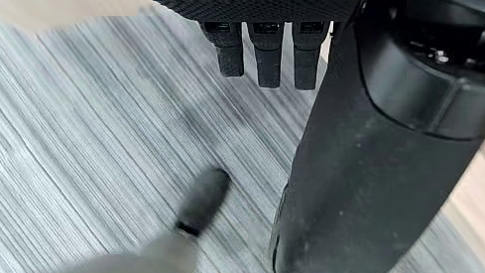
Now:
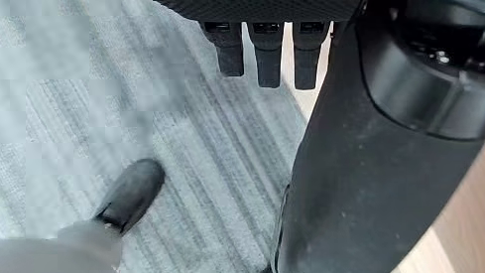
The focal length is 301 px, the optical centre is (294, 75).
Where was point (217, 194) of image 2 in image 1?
hidden
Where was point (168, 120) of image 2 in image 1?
[237, 128]
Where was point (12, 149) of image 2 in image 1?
[110, 176]
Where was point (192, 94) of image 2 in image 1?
[254, 100]
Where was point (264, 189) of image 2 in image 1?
hidden
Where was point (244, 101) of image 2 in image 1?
[304, 98]
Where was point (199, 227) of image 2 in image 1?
hidden
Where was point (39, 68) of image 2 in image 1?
[117, 100]
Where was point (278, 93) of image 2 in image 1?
hidden
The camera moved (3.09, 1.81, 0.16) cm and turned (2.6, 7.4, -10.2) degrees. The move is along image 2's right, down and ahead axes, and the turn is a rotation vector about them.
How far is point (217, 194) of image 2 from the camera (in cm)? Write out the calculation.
Match in image 1: hidden, so can't triangulate
Estimated depth ≈ 57.0 cm
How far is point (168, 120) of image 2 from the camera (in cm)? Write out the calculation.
Match in image 1: (237, 128)
Lens distortion: small
With the camera's turn undone = (237, 128) rotated by (-2.6, -7.4, 10.2) degrees = (185, 129)
Disparity in x = 185 - 168 = 17 px
Pixels from centre = 185 - 294 = -109 px
Depth = (focal length · move right - pixels from centre · move ahead) / disparity = (301 · 3.09 - (-109) · 0.16) / 17 = (930.09 - (-17.44)) / 17 = 947.53 / 17 = 55.7 cm
